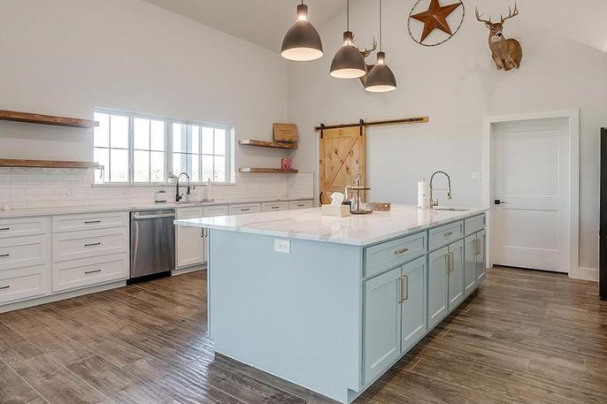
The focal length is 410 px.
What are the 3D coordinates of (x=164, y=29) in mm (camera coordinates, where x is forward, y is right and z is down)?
(5419, -1904, -2352)

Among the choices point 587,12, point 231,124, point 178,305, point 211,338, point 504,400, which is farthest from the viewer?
point 231,124

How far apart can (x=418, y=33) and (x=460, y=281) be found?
3.99 meters

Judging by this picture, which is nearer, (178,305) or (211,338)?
(211,338)

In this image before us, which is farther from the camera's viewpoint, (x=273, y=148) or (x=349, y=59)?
(x=273, y=148)

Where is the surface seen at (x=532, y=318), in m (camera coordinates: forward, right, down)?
(3.62, 1.95, 1.00)

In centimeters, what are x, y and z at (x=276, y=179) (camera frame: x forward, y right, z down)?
(729, -49, -40)

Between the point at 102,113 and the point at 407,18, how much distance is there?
4518mm

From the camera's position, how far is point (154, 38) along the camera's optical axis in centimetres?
531

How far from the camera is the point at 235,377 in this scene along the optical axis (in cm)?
250

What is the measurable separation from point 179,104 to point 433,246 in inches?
164

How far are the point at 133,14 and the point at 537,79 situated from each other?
203 inches

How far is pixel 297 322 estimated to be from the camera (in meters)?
2.36

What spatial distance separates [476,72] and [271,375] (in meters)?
4.87

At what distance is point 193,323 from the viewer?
342 cm

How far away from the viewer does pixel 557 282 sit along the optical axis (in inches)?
191

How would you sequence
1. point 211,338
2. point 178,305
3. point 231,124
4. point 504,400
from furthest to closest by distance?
point 231,124 > point 178,305 > point 211,338 > point 504,400

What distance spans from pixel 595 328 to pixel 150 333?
3529mm

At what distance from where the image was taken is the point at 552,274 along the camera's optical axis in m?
5.24

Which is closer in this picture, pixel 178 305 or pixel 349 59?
pixel 349 59

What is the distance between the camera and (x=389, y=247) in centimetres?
239

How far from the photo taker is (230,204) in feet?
18.6

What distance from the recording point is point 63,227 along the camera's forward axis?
12.9 ft
